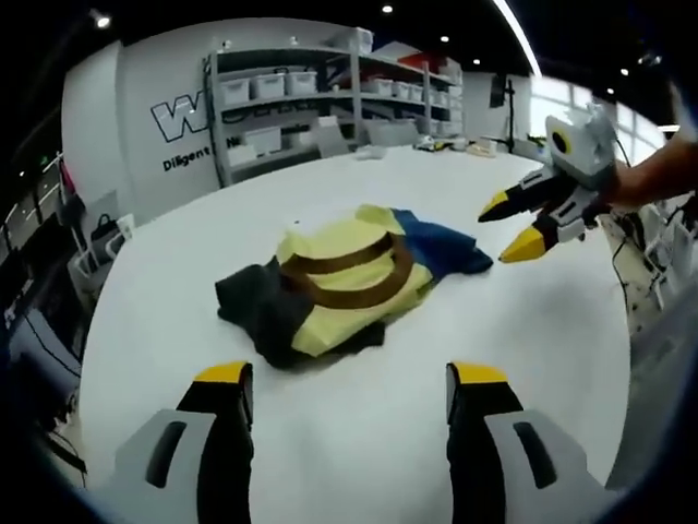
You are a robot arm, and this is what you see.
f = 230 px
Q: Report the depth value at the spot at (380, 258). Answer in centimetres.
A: The spot at (380, 258) sits about 26.0 centimetres away.
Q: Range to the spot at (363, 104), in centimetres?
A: It's 280.9 centimetres away.
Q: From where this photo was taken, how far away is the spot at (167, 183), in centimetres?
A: 166.8 centimetres.
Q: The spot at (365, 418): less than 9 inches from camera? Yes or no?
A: Yes
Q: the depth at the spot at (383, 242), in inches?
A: The depth is 10.6 inches.
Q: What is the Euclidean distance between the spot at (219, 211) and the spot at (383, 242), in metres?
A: Roughly 0.510 metres in a straight line.
